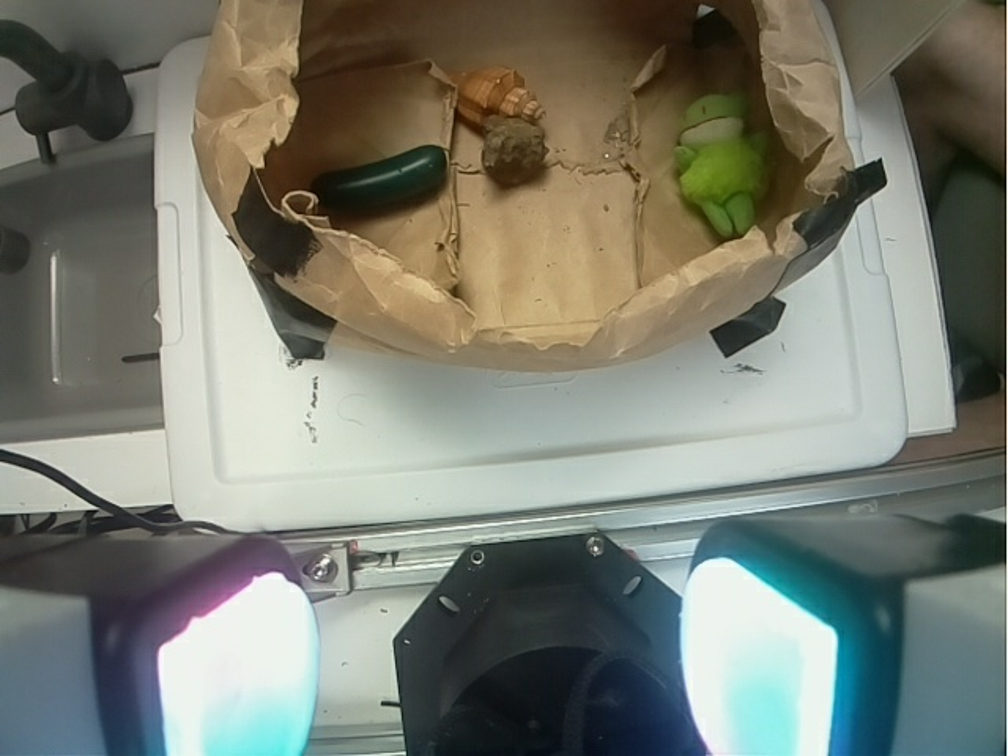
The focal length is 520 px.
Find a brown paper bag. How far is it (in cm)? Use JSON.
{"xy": [394, 300], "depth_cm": 16.5}
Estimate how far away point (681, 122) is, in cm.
28.5
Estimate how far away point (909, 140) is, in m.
0.288
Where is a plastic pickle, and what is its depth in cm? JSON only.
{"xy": [381, 177], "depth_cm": 26.9}
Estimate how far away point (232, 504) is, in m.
0.285
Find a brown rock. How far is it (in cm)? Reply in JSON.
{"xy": [512, 150], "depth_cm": 26.4}
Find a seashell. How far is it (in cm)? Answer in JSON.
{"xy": [496, 95], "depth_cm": 26.7}
